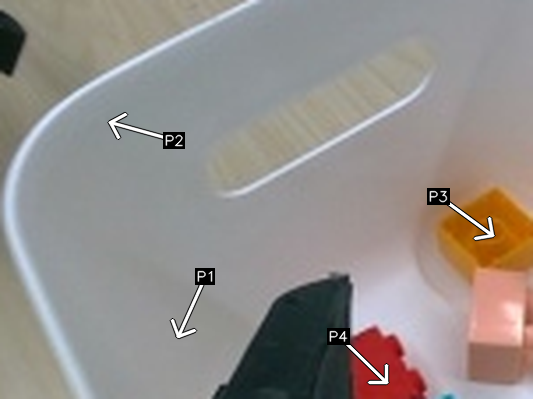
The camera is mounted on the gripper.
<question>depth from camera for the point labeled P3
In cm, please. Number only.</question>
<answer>30.1</answer>
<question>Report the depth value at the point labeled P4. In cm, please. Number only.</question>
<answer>25.2</answer>
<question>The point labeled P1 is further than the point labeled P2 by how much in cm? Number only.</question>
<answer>4.7</answer>
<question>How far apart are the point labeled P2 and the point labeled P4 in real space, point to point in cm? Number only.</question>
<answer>12.0</answer>
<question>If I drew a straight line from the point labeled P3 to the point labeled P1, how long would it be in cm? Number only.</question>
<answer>13.1</answer>
